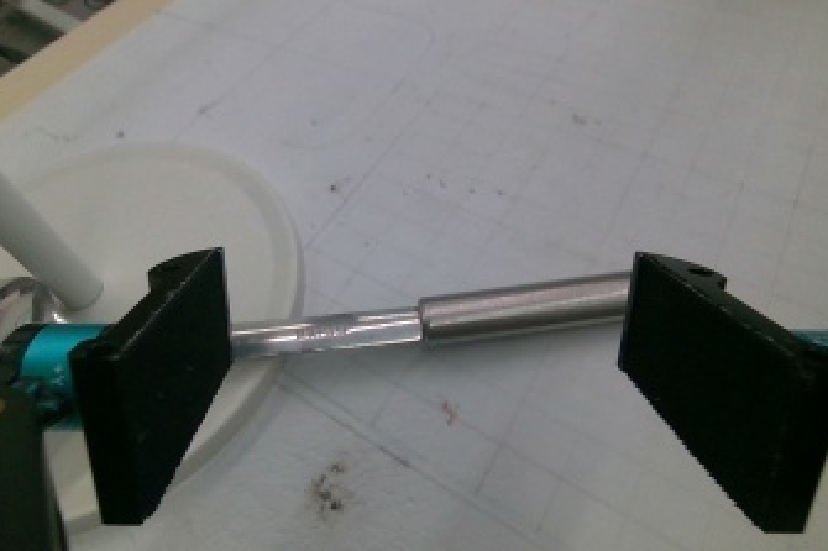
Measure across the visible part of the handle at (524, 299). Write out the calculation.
True span ~ 1.9 cm
Edges: (522, 284), (528, 328)
Span in the image = sqrt((528 - 522)**2 + (328 - 284)**2) = 44 px
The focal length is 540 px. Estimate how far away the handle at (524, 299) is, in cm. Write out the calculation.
Depth = focal length * true span / span in the image = 540 * 1.9 / 44 = 23.3 cm
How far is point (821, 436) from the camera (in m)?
0.07
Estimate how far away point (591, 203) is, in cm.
27.3
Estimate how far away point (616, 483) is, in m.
0.20
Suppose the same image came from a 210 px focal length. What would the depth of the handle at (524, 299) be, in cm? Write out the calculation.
Depth = focal length * true span / span in the image = 210 * 1.9 / 44 = 9.1 cm
